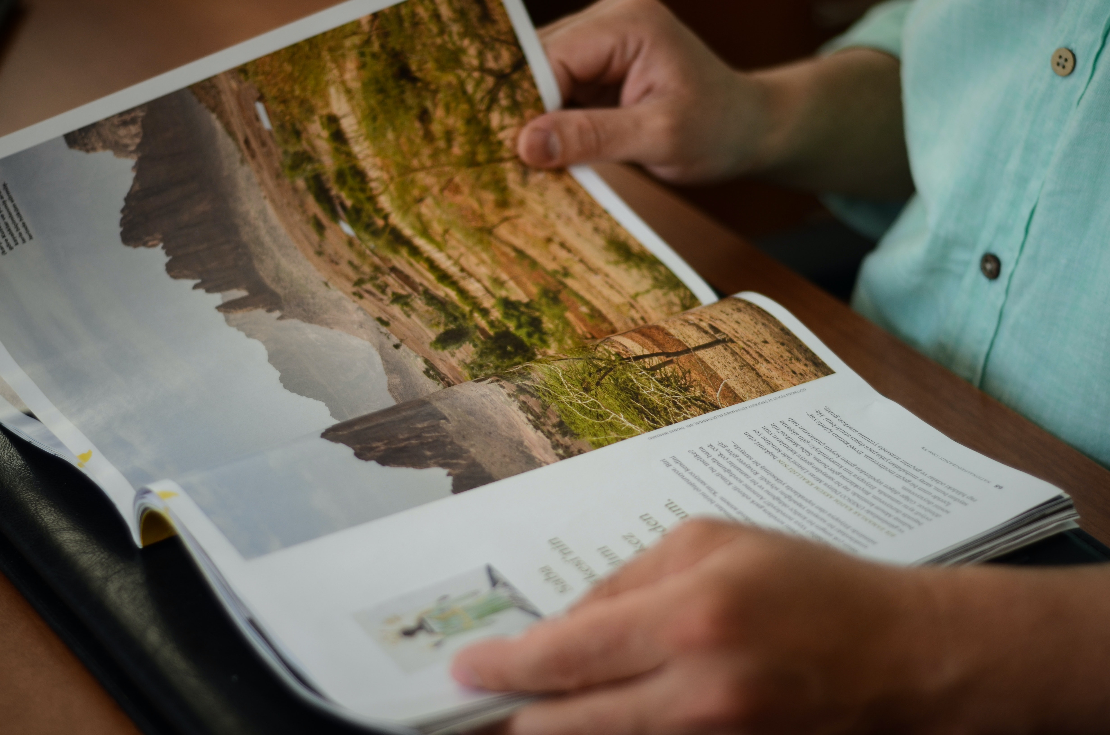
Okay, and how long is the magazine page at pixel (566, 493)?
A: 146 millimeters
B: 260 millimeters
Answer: B
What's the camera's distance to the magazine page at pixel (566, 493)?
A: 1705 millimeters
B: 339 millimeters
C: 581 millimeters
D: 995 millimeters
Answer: B
